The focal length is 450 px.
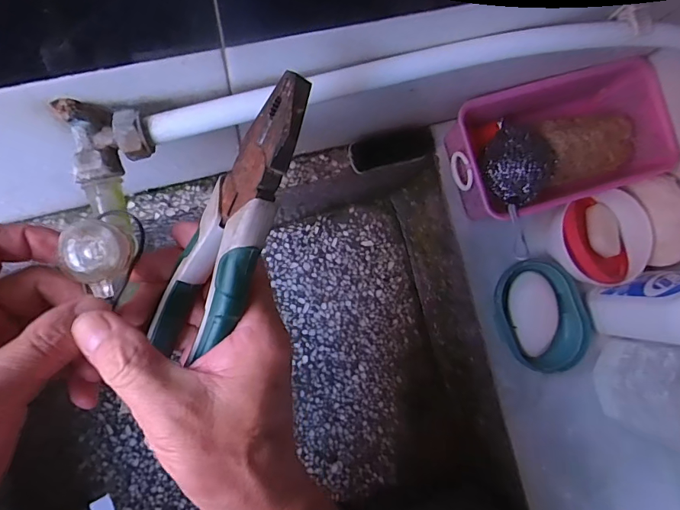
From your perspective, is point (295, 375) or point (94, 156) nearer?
point (94, 156)

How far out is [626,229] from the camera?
46.3cm

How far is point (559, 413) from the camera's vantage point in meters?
0.468

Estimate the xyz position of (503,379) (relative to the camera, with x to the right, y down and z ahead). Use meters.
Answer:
(0.164, 0.126, 0.453)

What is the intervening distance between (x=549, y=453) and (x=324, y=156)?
15.13 inches

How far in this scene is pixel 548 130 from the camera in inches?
16.81

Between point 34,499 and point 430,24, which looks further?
point 34,499

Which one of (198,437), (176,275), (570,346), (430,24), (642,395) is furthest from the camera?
(570,346)

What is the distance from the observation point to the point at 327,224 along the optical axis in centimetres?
66.2

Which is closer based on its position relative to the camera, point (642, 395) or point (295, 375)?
point (642, 395)

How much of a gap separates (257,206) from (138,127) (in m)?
0.091

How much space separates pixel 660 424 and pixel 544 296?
143 mm

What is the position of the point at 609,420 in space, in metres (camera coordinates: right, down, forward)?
(0.271, 0.167, 0.456)

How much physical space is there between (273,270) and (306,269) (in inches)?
1.88

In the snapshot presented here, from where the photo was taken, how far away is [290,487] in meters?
0.211

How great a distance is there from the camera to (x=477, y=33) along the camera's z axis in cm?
28.7

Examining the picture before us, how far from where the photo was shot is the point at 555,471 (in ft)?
1.531

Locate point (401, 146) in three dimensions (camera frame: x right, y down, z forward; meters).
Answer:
(0.060, -0.108, 0.448)

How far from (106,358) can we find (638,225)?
48.1cm

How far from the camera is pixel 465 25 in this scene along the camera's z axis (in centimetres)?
28.8

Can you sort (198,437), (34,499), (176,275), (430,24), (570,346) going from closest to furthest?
(198,437), (176,275), (430,24), (570,346), (34,499)

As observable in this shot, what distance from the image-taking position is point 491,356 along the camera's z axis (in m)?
0.457

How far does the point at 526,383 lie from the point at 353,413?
273 millimetres
